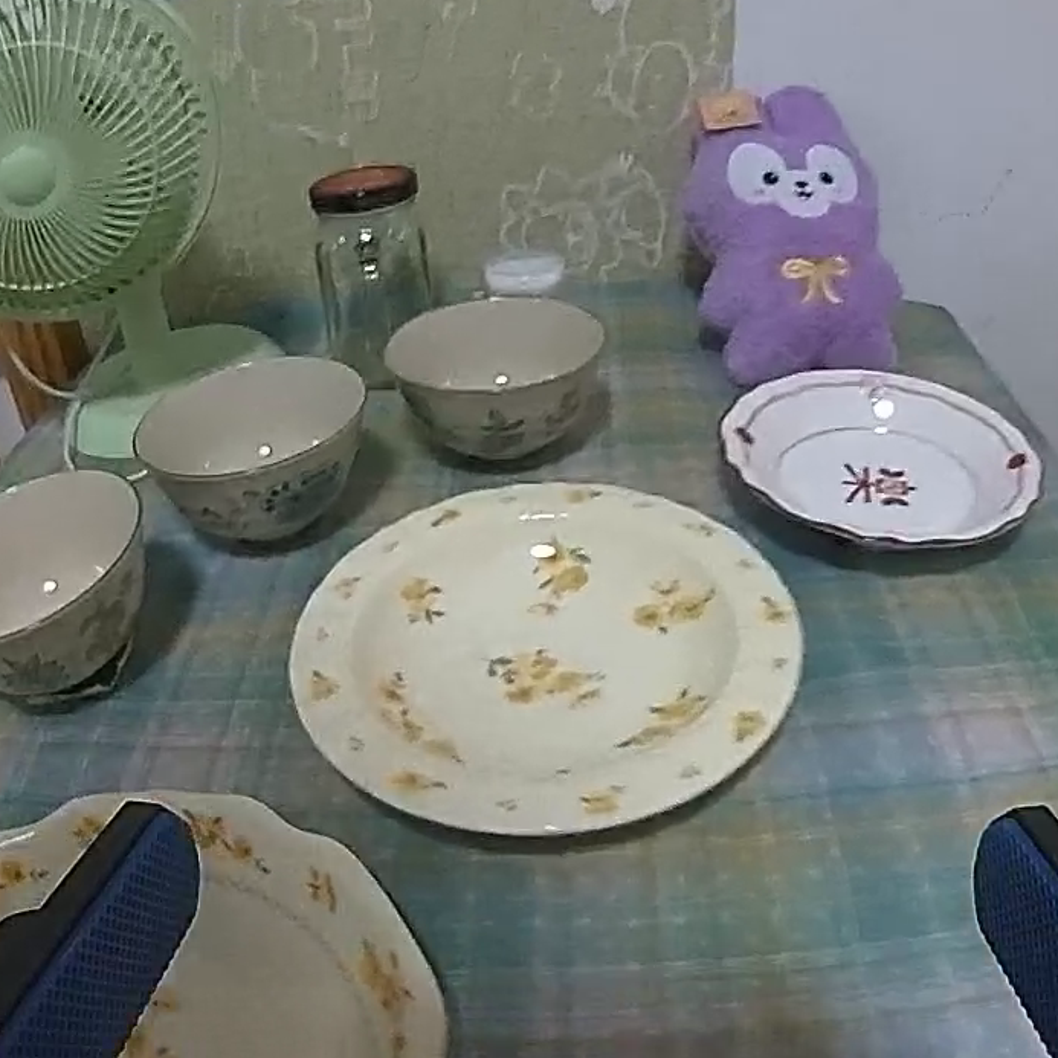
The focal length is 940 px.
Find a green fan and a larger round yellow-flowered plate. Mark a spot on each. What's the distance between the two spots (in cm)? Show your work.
Green fan: pixel (43, 121), depth ≈ 40.3 cm
Larger round yellow-flowered plate: pixel (535, 658), depth ≈ 40.6 cm
Difference in the image plane ≈ 38.1 cm
Depth difference = 40.6 − 40.3 = 0.3 cm
Straight-line distance = √(difference in the image plane² + depth difference²) = √(38.1² + 0.3²) = 38.1 cm
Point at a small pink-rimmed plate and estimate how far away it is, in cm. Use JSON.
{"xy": [875, 458], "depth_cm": 52.6}
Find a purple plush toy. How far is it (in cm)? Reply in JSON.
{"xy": [782, 197], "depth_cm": 58.2}
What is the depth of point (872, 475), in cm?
51.2
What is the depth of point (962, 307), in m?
0.738
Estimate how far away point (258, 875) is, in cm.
29.8
